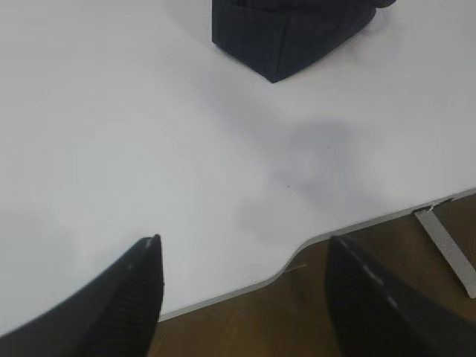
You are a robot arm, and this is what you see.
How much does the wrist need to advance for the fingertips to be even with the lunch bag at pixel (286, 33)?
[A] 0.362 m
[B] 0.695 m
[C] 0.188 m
A
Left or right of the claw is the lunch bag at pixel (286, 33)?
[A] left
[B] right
B
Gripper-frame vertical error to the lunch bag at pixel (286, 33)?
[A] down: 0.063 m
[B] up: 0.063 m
B
